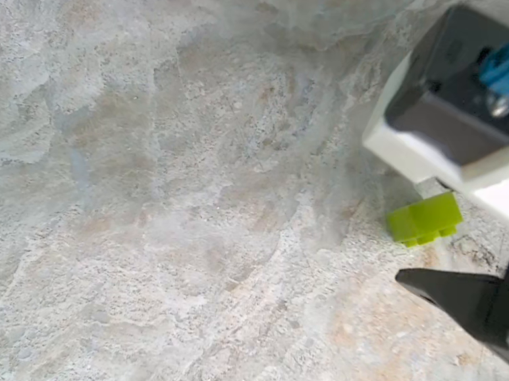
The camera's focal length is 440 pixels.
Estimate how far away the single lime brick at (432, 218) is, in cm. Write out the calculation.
Physical size ≈ 4.4 cm
Edge pixels: (390, 233), (459, 209)
Apparent size = √((459 - 390)² + (233 - 209)²) = 73 px
Depth = focal length × physical size / apparent size = 440 × 4.4 / 73 = 26.5 cm
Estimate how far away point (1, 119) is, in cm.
29.0
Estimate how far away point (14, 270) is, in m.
0.27
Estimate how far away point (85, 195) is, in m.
0.28
